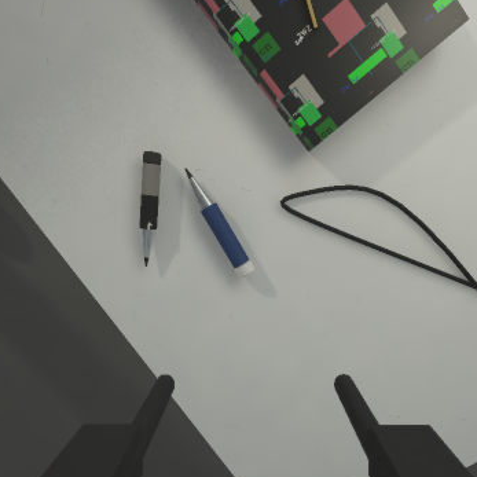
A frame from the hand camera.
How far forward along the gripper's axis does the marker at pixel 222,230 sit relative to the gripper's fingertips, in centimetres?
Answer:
roughly 10.9 centimetres
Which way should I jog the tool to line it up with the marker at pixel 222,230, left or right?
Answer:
left
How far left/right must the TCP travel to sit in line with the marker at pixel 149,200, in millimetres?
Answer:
left 77 millimetres
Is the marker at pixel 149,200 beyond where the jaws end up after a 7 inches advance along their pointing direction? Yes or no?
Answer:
no
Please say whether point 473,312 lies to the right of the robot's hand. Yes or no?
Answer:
yes
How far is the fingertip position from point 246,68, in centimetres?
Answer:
roughly 21.0 centimetres
